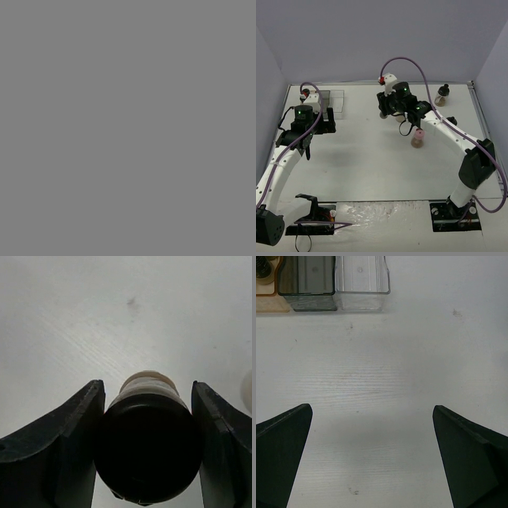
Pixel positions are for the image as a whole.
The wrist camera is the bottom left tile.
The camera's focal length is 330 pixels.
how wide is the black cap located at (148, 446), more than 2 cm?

Yes.

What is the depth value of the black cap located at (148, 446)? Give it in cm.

11.4

